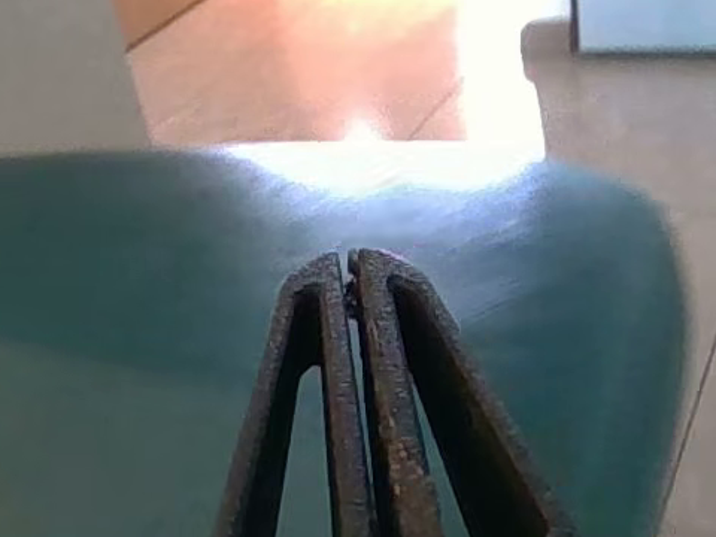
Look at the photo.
how far is it the surface at (x=581, y=64) to the surface at (x=339, y=82)
Measure in centimetres. -> It comes to 49 centimetres.
What's the camera depth reading for the surface at (x=339, y=82) (centimetres)? -> Its depth is about 206 centimetres.
The surface at (x=581, y=64) or the surface at (x=93, y=103): which one is farther away from the camera? -> The surface at (x=581, y=64), I'd say.
Is the surface at (x=582, y=91) or the surface at (x=252, y=20) the nearer one? -> I'd say the surface at (x=582, y=91).
Please determine how far apart the surface at (x=93, y=103) and the surface at (x=252, y=20) are. Measure in centimetres. -> Roughly 171 centimetres.
